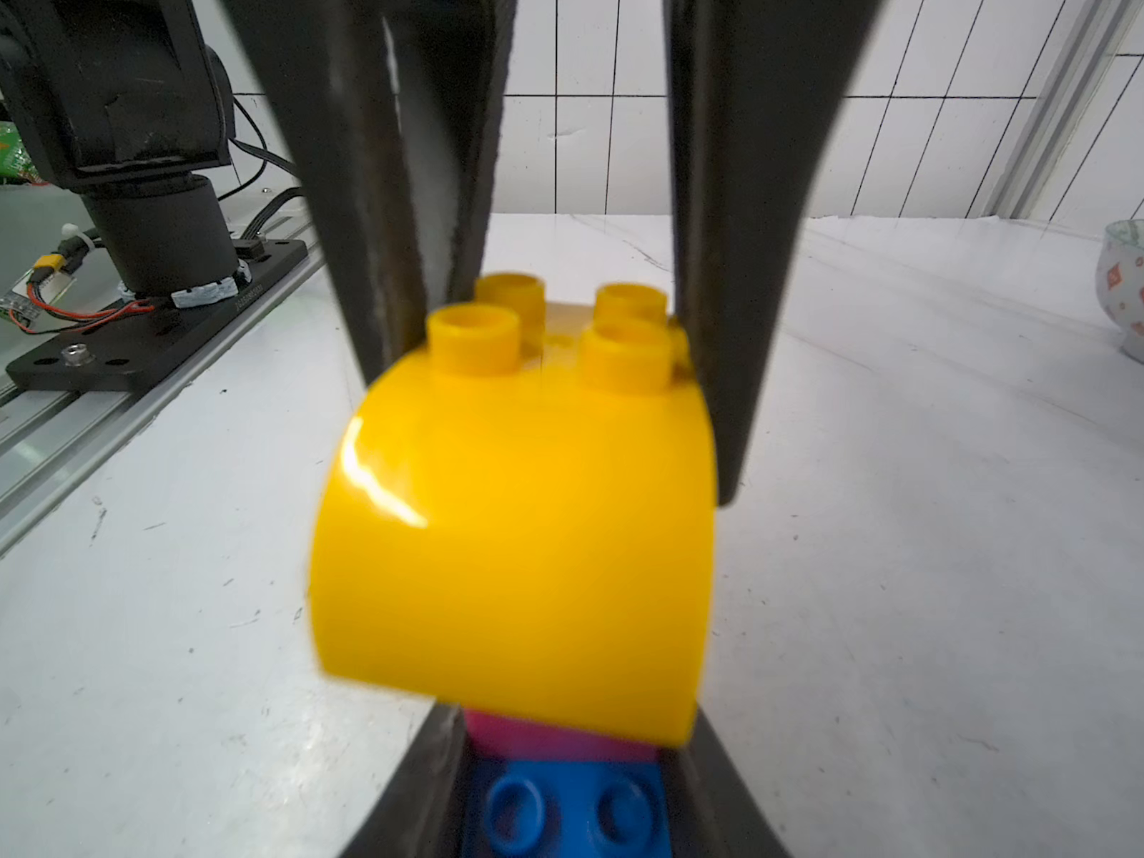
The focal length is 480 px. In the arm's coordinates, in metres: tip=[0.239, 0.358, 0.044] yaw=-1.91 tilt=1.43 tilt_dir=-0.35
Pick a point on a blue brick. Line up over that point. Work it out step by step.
Blue brick: at (562, 810)
Going straight down, the gripper lands at: (564, 703)
Offset right in the image ≈ -0.001 m
Offset up in the image ≈ -0.022 m
Image right, in the arm's axes = (cos(yaw), sin(yaw)) = (cos(-1.91), sin(-1.91)) = (-0.333, -0.943)
Image up, in the arm's axes = (-sin(yaw), cos(yaw)) = (0.943, -0.333)
Move = offset right × image right + offset up × image up = -0.001 × (-0.333, -0.943) + (-0.022) × (0.943, -0.333) = (-0.020, 0.008) m
Target = tip + move = (0.239, 0.358) + (-0.020, 0.008) = (0.219, 0.366) m
Distance to move = √((-0.020)² + 0.008²) = 0.022 m
Already lined up (within 0.02 m)? 0.022 ≥ 0.02, so no
